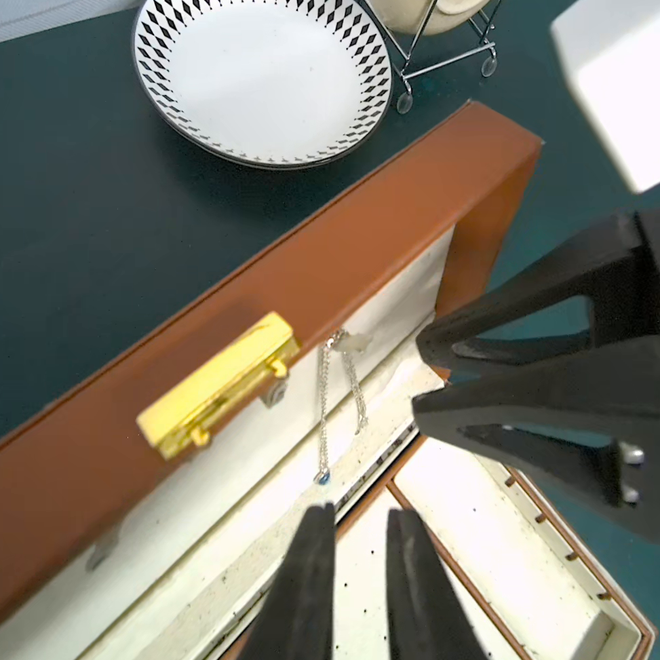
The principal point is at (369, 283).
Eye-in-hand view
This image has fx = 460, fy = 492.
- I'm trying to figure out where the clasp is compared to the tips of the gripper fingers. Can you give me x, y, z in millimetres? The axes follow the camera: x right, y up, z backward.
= [-29, 30, 5]
